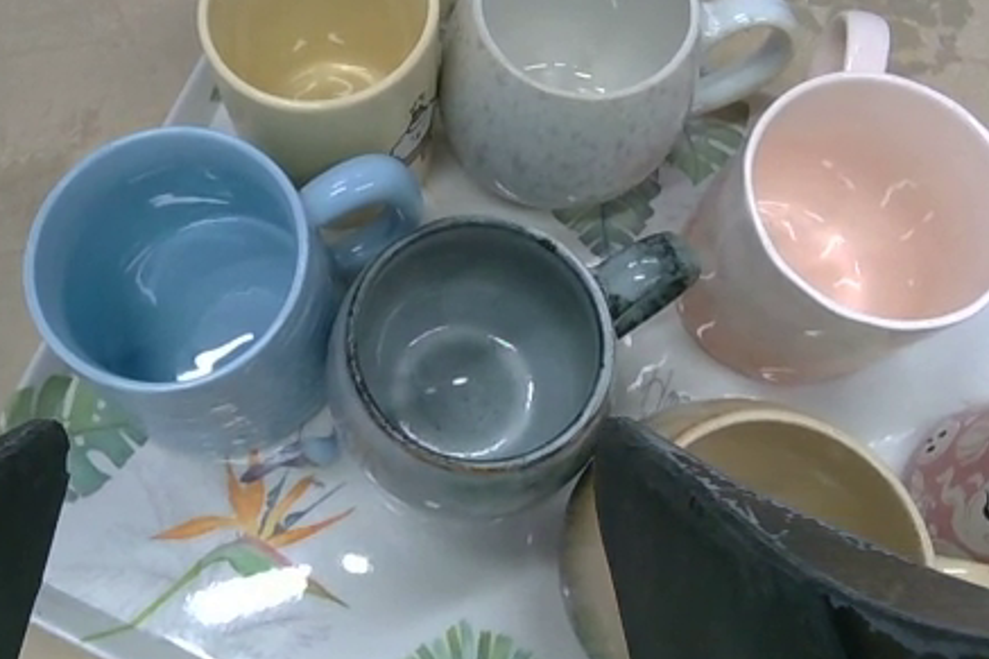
If the camera swivels sideways, in which direction, left or right, is the off-white cup at (322, 3) lost before it is ever centred?
right
Cutting away the image from the bottom up, is the blue cup at (179, 272) gone before the off-white cup at (322, 3)?
yes
Viewed upside down, would the blue cup at (179, 272) look higher in the photo than the off-white cup at (322, 3)?
yes
